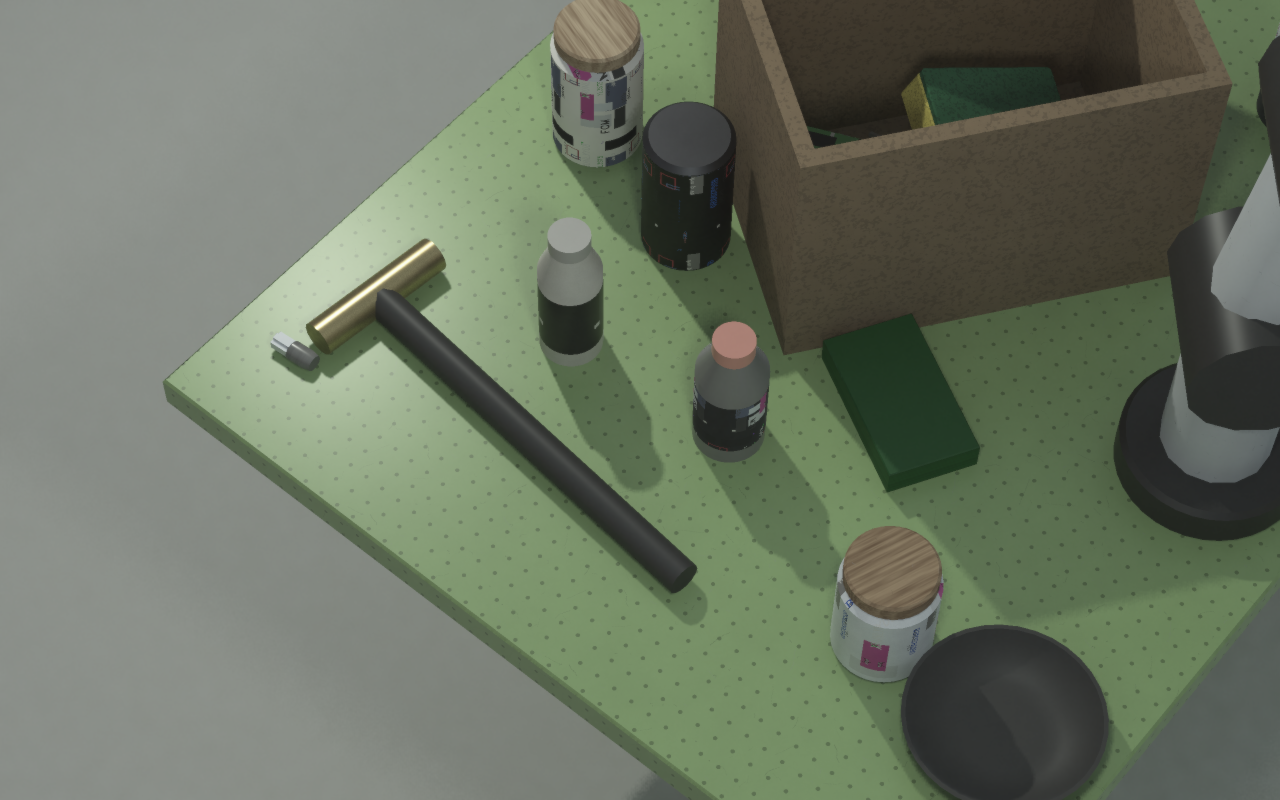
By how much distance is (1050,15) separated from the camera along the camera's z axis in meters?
2.156

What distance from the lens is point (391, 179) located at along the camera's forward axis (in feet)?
7.155

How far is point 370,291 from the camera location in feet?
6.868

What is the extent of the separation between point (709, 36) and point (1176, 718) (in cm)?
80.3

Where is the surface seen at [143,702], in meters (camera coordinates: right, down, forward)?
(-0.446, 0.272, 2.631)

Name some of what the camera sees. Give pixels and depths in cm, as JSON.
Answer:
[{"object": "jar", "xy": [597, 82], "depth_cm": 209.8}, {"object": "bottle", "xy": [730, 395], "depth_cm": 198.0}]

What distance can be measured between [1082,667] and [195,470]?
3.608ft

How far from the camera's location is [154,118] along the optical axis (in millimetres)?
2992

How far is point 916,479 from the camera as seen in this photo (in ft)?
6.679

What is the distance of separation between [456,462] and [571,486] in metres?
0.090

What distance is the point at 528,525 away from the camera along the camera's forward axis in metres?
2.020

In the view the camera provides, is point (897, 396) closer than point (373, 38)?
Yes

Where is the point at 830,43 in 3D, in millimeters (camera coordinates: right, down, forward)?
(138, -258, 2119)

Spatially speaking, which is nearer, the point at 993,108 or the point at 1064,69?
the point at 993,108

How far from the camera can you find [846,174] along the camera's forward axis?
193.2 cm

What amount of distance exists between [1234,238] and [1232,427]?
5.66 inches

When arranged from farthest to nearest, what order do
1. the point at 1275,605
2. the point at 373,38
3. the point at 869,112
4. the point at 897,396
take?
the point at 373,38 → the point at 1275,605 → the point at 869,112 → the point at 897,396

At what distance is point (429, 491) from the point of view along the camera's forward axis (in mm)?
2034
